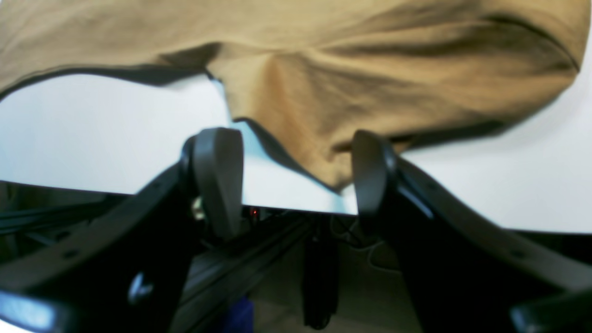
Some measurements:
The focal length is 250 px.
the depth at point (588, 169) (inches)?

about 4.5 inches

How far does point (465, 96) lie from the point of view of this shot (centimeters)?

about 12.0 centimeters

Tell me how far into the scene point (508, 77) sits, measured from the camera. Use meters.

about 0.120 meters

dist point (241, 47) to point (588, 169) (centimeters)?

about 19.0 centimeters

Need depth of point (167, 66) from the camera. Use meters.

about 0.178 meters

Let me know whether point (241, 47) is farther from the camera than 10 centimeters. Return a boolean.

true

